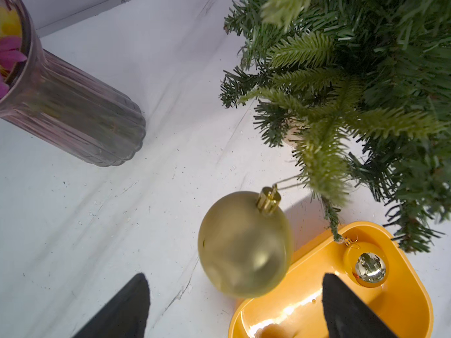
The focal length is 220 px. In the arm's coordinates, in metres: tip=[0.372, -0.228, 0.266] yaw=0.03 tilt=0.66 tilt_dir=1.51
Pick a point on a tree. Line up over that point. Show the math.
Tree: pixel (405, 87)
Where the gripper would land: (229, 229)
Error right in the image ≈ 0.098 m
Error up in the image ≈ 0.094 m
Image right, in the arm's axes = (cos(yaw), sin(yaw)) = (cos(0.03), sin(0.03)) = (1.000, 0.030)
Image up, in the arm's axes = (-sin(yaw), cos(yaw)) = (-0.030, 1.000)
Move = error right × image right + error up × image up = 0.098 × (1.000, 0.030) + 0.094 × (-0.030, 1.000) = (0.095, 0.097) m
Target = tip + move = (0.372, -0.228) + (0.095, 0.097) = (0.467, -0.131) m
Length of the move = √(0.095² + 0.097²) = 0.136 m
Lined up before the move (within 0.02 m)? 0.136 ≥ 0.02, so no
